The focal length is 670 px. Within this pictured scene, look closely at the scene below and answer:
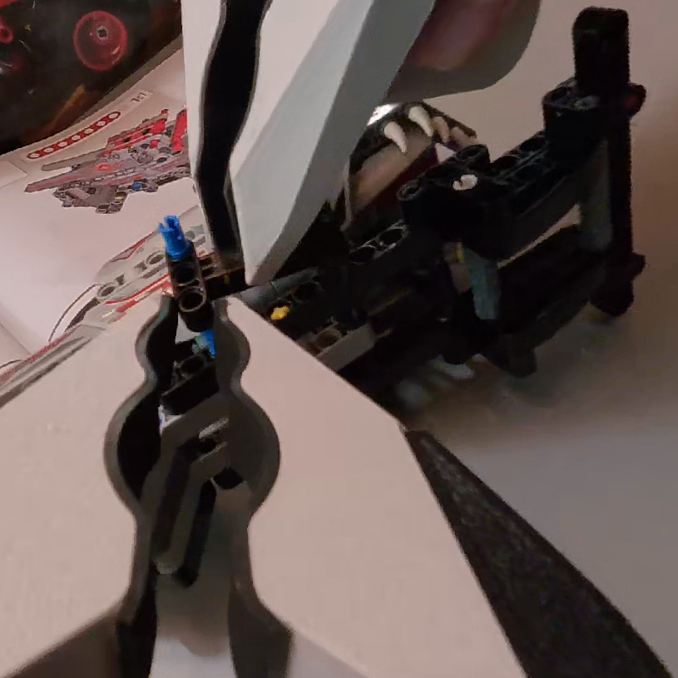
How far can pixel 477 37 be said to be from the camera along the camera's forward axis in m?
0.135

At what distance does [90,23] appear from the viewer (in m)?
0.326

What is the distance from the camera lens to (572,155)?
16.7 cm

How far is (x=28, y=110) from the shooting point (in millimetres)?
315

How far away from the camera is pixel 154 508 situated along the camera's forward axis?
151 mm

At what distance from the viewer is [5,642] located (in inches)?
2.35

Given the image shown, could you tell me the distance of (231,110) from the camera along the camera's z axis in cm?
14.2
